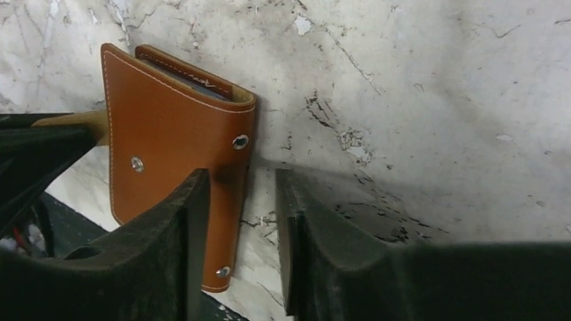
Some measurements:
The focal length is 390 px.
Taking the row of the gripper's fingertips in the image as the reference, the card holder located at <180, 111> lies above it.
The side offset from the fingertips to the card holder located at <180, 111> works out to 24 mm to the left.
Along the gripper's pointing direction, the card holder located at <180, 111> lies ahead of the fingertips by 21 mm.
